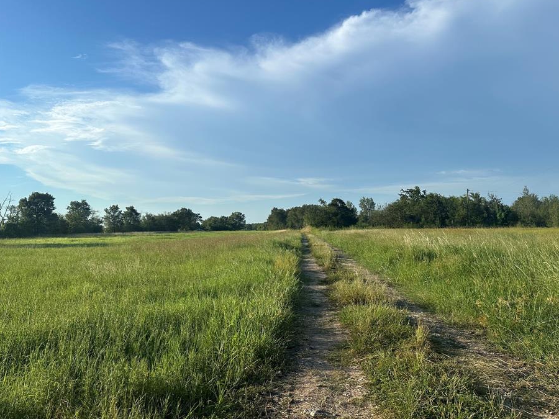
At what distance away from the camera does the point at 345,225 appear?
7799 centimetres

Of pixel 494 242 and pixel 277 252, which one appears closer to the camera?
pixel 494 242

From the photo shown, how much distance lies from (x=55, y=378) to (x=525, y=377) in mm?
4441

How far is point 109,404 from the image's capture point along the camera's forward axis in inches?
95.5

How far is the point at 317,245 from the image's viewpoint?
2293 cm

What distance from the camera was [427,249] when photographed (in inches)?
420

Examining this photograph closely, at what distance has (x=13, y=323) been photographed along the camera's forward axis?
407 cm

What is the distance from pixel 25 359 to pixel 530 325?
5.96 meters

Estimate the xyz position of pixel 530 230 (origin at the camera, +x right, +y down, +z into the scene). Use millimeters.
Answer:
(26322, 2233, 33296)

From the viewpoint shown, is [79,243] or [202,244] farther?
[79,243]

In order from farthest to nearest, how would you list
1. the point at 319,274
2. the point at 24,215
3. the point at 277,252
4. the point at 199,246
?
1. the point at 24,215
2. the point at 199,246
3. the point at 277,252
4. the point at 319,274

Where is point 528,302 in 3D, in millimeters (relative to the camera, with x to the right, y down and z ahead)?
(3574, 1341, 4584)

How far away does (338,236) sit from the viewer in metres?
31.7

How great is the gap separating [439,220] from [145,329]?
70.3 meters

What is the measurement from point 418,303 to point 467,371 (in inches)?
132

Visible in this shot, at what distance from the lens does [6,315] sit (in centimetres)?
465

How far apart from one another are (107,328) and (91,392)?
150 centimetres

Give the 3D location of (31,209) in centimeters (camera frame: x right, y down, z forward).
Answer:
(-6085, 6, 7566)

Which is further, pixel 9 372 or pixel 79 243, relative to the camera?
pixel 79 243

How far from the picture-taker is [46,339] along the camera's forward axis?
3.68 m

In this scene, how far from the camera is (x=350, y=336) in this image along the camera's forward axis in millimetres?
4365

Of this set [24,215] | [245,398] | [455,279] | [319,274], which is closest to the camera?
[245,398]

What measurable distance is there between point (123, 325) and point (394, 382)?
325 cm
